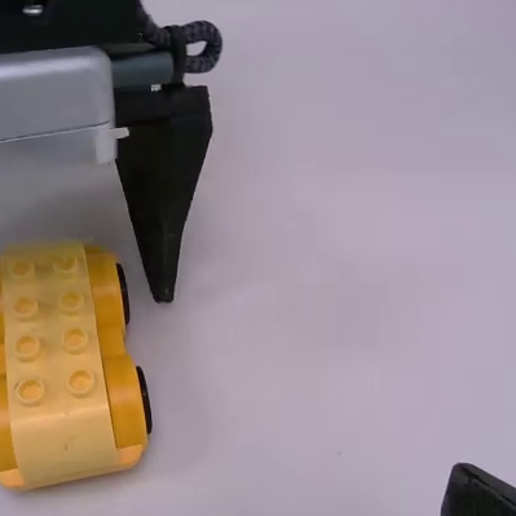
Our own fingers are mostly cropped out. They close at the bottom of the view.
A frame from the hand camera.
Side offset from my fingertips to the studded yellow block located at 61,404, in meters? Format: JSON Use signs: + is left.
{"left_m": 0.044}
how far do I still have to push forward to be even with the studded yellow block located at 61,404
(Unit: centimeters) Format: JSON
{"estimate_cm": 6.4}
